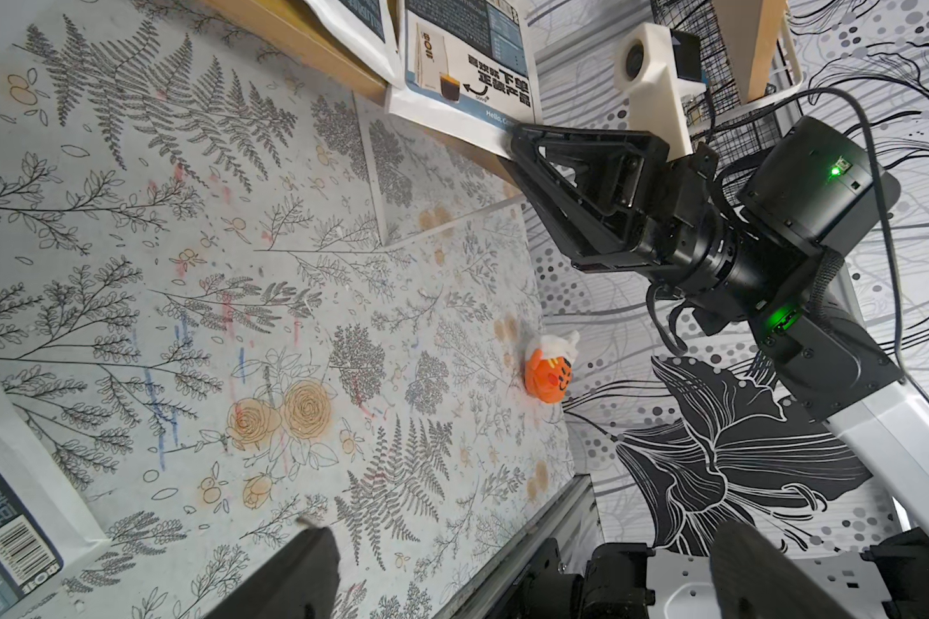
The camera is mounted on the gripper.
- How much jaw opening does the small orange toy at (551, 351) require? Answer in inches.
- 2.8 inches.
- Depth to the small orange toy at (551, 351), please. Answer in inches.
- 24.6 inches.
